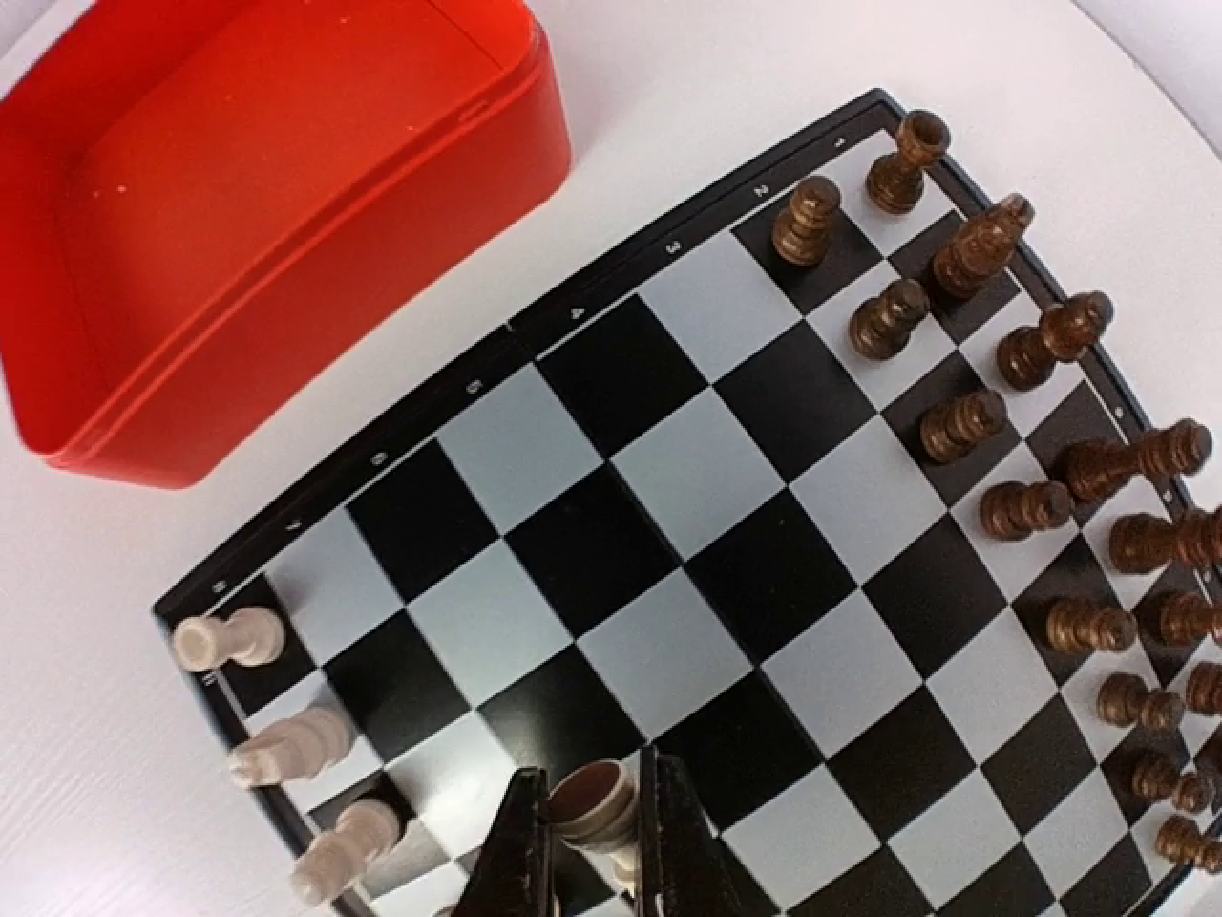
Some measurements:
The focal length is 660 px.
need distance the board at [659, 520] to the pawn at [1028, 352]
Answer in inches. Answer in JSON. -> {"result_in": 4.2}
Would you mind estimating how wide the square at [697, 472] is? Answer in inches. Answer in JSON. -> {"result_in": 1.2}
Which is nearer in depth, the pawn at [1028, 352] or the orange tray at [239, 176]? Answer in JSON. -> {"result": "pawn"}
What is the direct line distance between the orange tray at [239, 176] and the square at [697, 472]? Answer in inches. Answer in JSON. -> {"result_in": 7.7}
